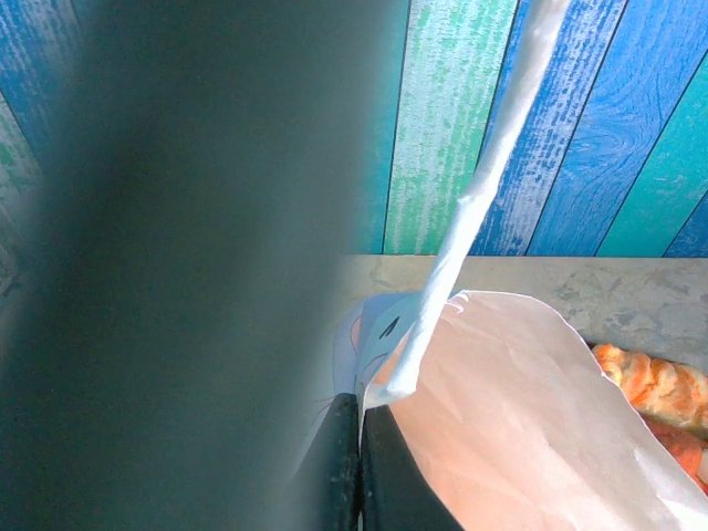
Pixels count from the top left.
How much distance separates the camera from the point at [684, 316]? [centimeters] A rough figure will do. 49 cm
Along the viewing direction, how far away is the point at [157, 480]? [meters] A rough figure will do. 0.33 m
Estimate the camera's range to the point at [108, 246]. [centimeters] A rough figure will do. 48 cm
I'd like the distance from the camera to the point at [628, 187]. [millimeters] 503 mm
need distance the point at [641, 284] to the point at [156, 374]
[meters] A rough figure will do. 0.55 m
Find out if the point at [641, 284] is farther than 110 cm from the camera no
